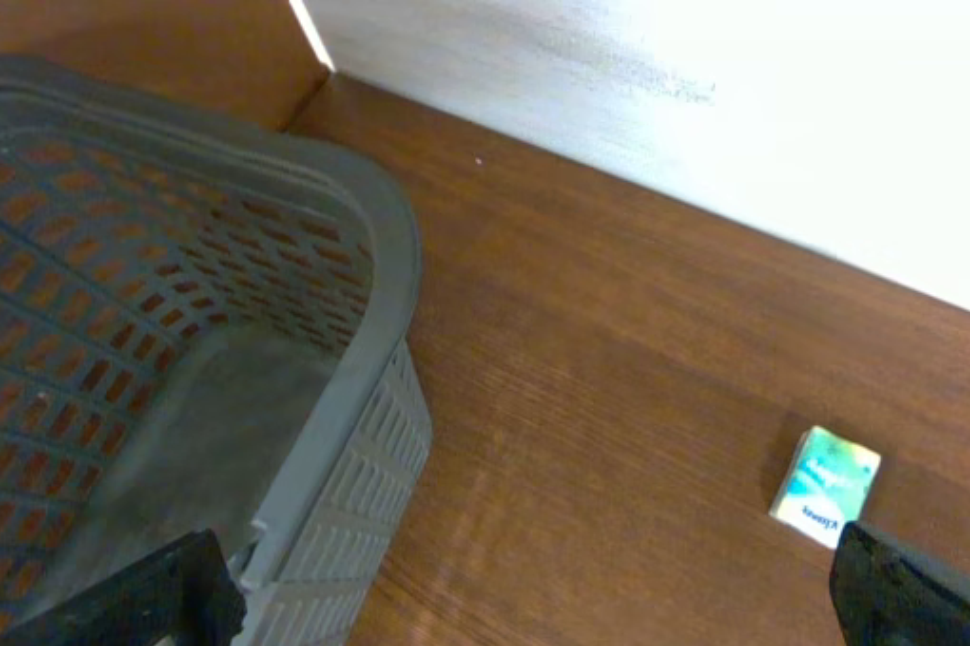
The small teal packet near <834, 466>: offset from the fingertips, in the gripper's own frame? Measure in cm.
22.3 cm right, 21.2 cm down and 30.2 cm forward.

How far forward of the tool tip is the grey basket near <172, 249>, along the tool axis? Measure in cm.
34.4 cm forward.

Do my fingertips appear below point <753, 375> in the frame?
Yes.

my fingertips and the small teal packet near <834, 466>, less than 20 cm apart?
no

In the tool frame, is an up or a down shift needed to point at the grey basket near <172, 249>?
Down.

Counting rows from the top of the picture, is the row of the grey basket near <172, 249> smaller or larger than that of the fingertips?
Smaller.

